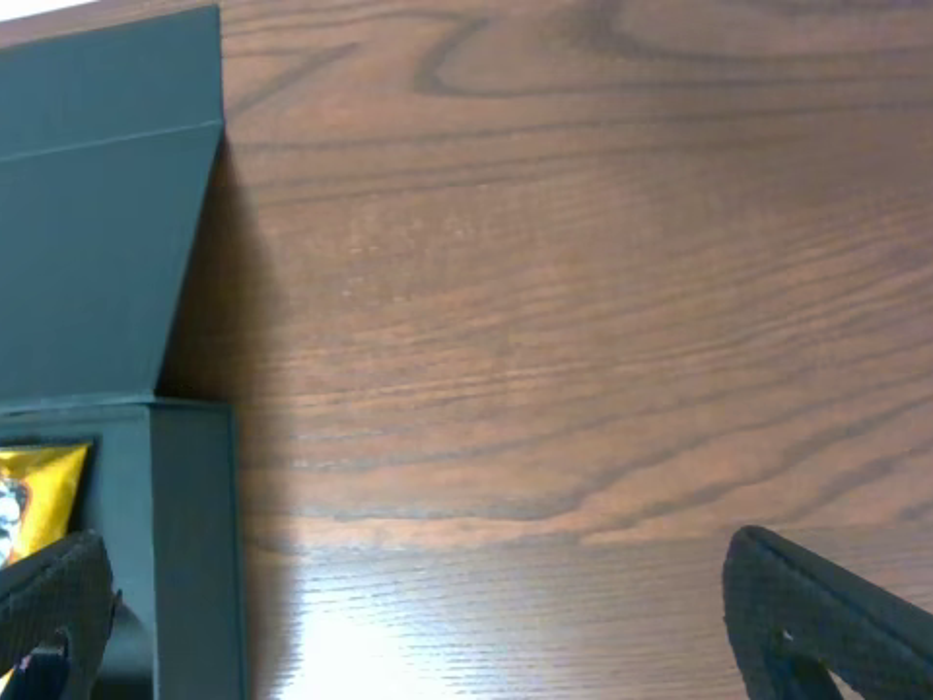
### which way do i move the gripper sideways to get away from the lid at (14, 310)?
Right

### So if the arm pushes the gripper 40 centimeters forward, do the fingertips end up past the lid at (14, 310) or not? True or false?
True

